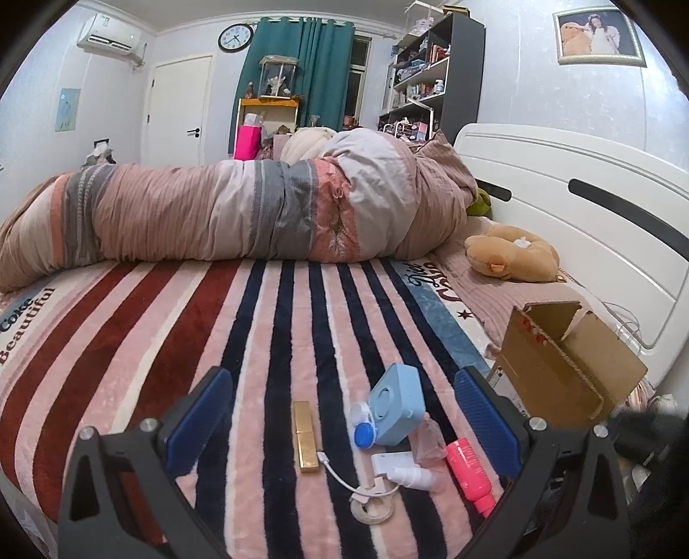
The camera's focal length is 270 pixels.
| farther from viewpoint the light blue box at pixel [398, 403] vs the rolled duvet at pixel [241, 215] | The rolled duvet |
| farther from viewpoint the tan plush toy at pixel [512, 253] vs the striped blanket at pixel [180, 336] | The tan plush toy |
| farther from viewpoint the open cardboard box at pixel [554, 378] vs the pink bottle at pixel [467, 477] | The pink bottle |
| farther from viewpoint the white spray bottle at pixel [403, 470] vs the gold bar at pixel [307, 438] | The gold bar |
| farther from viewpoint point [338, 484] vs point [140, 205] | Point [140, 205] |
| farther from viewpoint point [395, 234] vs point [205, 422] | Point [395, 234] |
